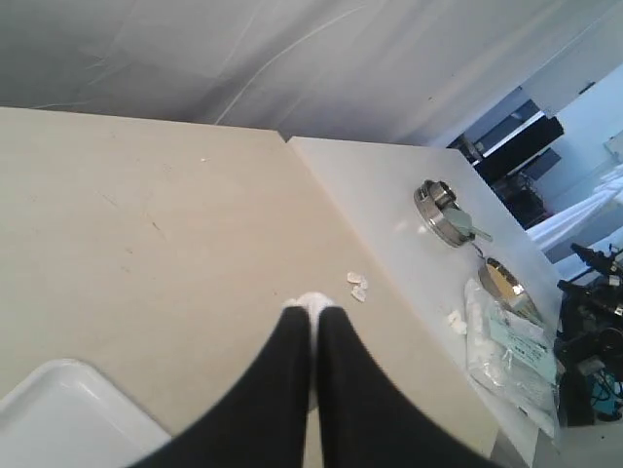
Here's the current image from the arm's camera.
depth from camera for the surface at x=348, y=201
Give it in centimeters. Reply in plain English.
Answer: The surface at x=348, y=201 is at a depth of 103.0 centimeters.
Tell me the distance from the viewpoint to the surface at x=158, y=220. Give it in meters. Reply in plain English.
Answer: The estimated depth of the surface at x=158, y=220 from the camera is 0.596 meters.
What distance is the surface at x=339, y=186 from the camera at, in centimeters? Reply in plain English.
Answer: The surface at x=339, y=186 lies at roughly 104.2 centimeters from the camera.
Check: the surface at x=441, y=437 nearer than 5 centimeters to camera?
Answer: no
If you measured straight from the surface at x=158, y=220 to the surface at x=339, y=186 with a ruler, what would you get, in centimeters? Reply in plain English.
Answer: The segment joining the surface at x=158, y=220 and the surface at x=339, y=186 has a length of 51.6 centimeters.
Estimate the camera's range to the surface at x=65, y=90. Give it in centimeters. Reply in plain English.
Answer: The range from the camera to the surface at x=65, y=90 is 74.6 centimeters.
